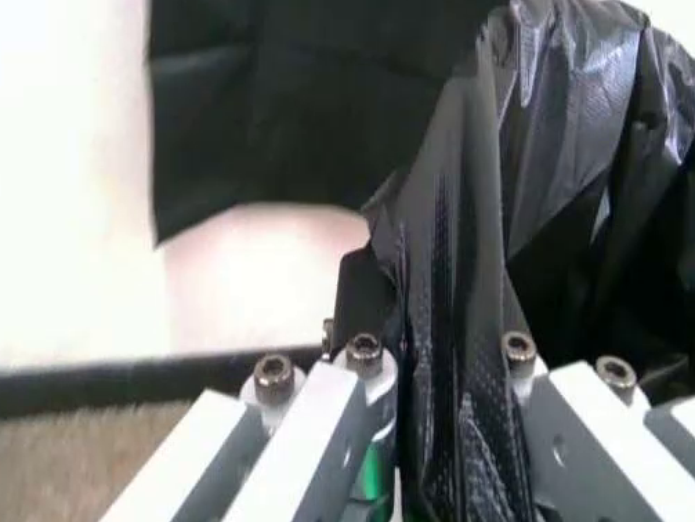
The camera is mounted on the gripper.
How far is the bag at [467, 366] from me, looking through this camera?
9 cm
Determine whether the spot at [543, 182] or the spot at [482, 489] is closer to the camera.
the spot at [482, 489]
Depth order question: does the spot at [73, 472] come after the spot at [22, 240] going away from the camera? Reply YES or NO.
YES
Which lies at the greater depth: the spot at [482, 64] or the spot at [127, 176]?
the spot at [127, 176]
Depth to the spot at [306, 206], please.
44 cm
